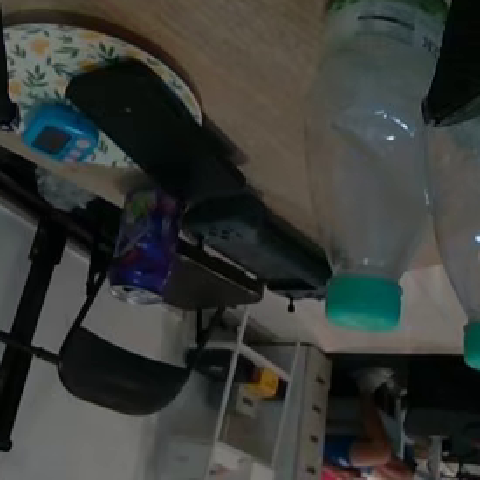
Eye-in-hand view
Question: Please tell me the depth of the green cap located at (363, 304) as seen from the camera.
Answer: 27.5 centimetres

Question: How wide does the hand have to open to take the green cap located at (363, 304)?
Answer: 2.9 centimetres

